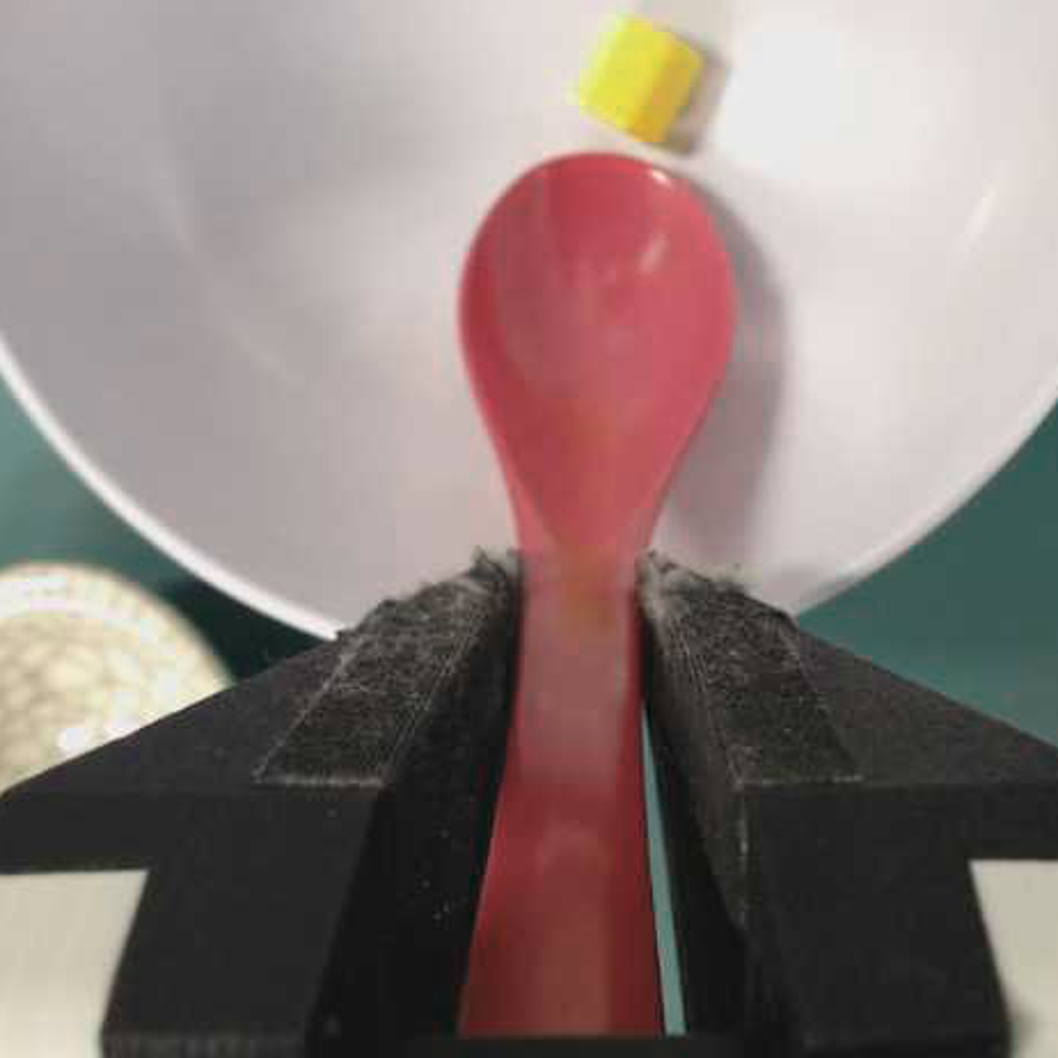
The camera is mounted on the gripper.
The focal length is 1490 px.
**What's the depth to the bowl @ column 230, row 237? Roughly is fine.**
~8 in

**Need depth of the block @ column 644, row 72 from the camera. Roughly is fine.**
~8 in

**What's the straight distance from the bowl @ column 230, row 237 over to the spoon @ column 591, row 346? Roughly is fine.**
~2 in

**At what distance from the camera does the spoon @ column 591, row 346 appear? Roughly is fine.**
~8 in

